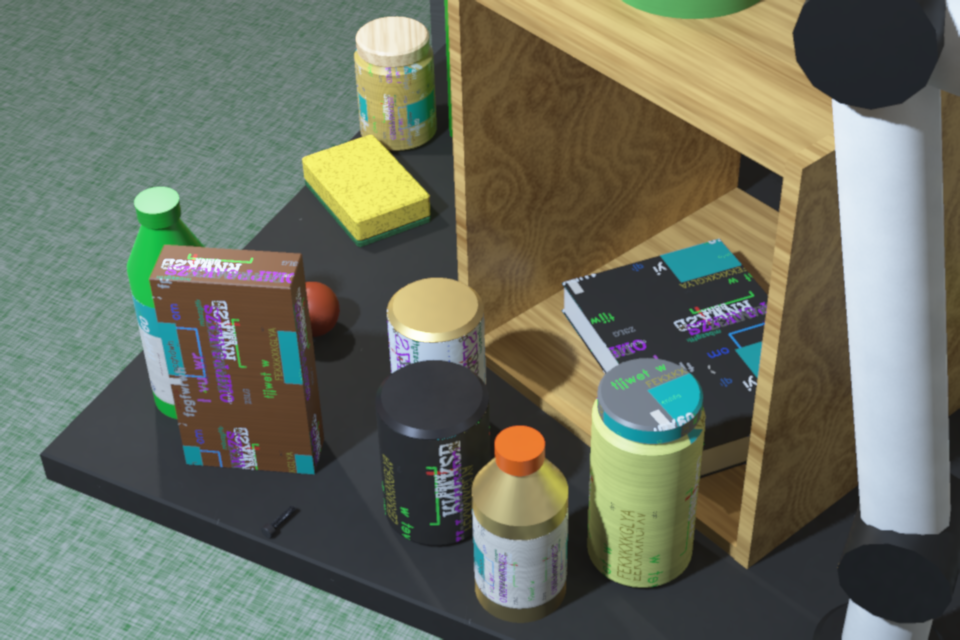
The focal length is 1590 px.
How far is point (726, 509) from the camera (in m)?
1.084
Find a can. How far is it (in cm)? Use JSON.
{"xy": [432, 448], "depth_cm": 101.3}
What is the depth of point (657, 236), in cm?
131.2
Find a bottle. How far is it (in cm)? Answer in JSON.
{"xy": [520, 529], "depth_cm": 97.0}
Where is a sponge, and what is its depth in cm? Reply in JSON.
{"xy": [366, 190], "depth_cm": 133.9}
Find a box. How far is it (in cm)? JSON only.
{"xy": [239, 357], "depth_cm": 106.5}
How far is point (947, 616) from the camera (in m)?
1.026
